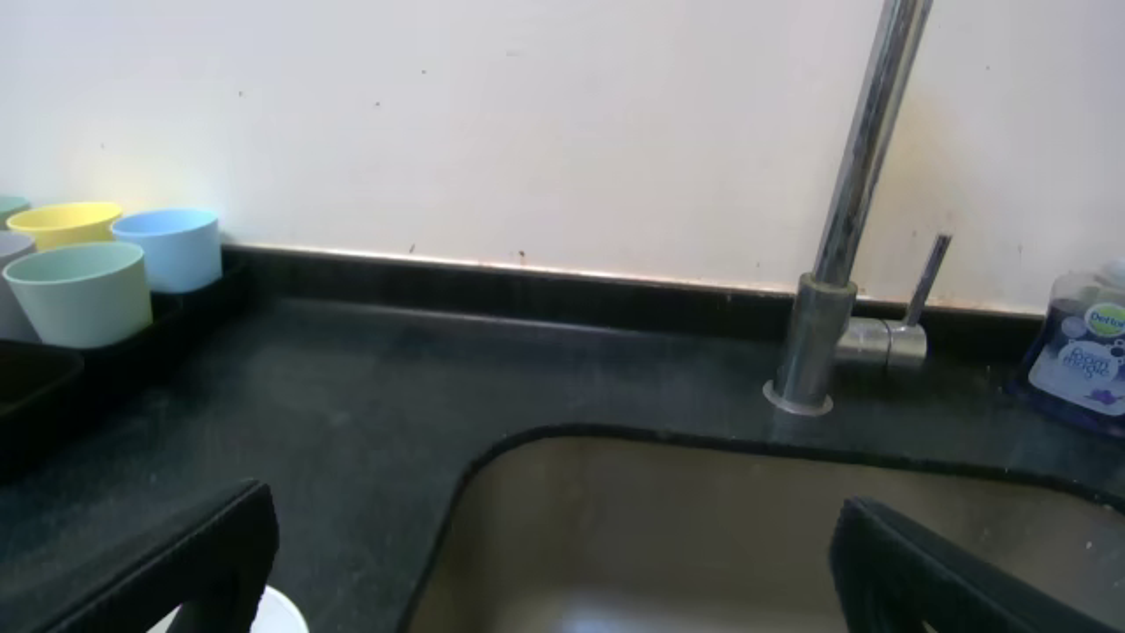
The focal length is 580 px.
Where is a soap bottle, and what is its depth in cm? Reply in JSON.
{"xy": [1073, 371], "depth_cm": 39.8}
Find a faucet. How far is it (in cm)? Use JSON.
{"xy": [830, 336], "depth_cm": 37.1}
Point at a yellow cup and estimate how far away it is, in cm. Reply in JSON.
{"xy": [64, 225], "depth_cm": 47.5}
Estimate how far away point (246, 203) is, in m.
0.51
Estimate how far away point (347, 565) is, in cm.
28.0
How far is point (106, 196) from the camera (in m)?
0.52
